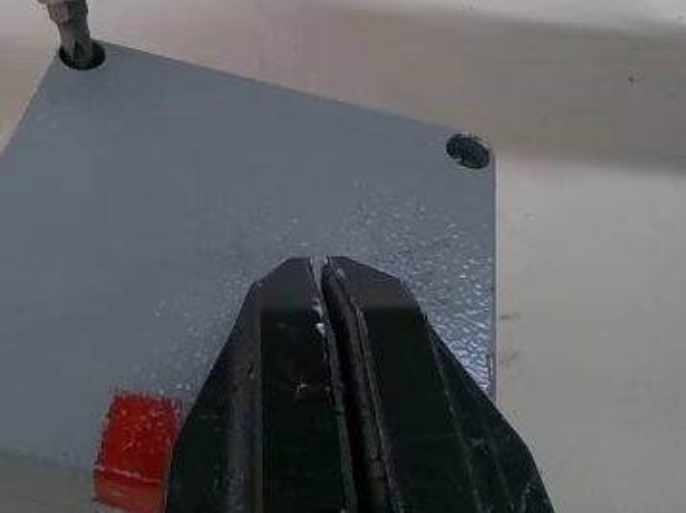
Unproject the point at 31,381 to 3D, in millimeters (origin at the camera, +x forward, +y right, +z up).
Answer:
(89, -38, -15)

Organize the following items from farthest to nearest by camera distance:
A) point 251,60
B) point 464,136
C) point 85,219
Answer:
1. point 251,60
2. point 464,136
3. point 85,219

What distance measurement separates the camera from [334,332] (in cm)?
8.5

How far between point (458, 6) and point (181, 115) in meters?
0.154

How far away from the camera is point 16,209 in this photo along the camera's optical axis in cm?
10.2

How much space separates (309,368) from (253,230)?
41mm

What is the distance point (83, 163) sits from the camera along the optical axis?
11.0 cm

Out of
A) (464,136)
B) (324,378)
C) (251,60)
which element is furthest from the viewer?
(251,60)

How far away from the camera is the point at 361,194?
0.390 feet

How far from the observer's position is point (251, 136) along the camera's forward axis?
0.120m

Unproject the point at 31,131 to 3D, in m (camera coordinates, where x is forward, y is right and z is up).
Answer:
(0.111, -0.048, 0.019)

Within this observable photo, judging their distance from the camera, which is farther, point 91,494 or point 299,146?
point 299,146

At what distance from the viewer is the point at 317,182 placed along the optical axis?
0.118 meters

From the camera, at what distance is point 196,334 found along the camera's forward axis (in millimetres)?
98

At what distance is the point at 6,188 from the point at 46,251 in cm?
1.3

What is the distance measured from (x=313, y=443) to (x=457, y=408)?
0.014 metres

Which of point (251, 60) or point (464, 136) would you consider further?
point (251, 60)

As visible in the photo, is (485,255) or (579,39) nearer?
(485,255)

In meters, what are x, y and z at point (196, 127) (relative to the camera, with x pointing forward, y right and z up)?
(0.118, -0.024, 0.021)

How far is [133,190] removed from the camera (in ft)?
0.358

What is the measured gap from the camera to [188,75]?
124 mm

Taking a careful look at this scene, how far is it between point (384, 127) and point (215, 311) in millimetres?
46
